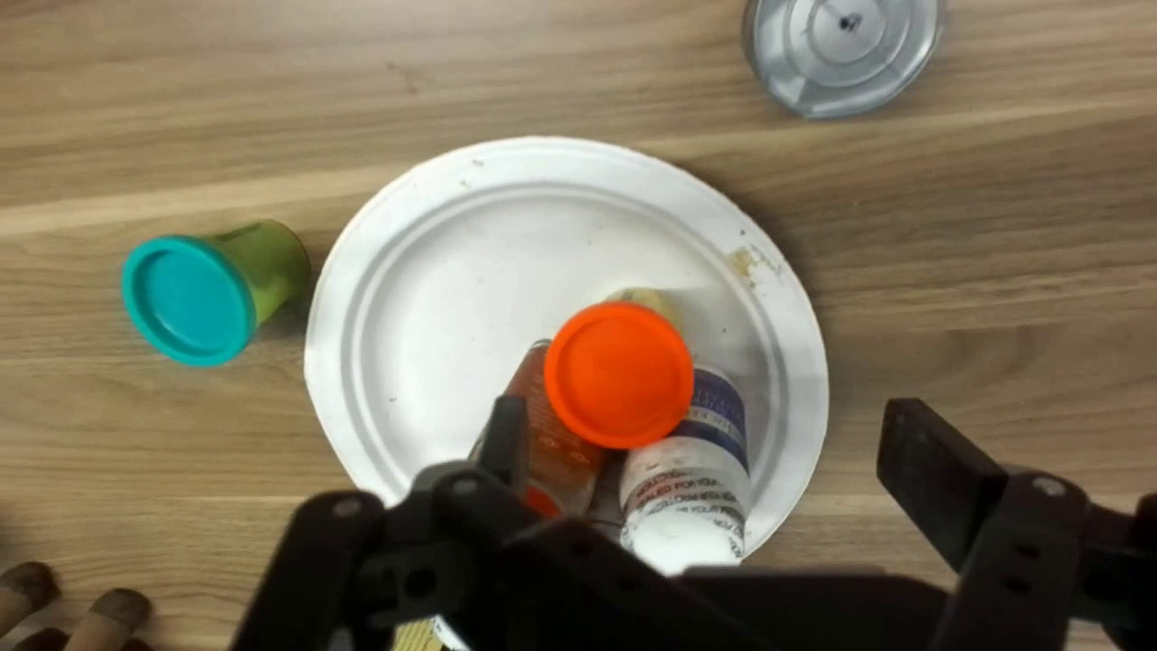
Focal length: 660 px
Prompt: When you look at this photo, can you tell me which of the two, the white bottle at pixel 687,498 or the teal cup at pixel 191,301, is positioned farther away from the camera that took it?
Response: the teal cup

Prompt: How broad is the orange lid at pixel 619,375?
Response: 0.051 m

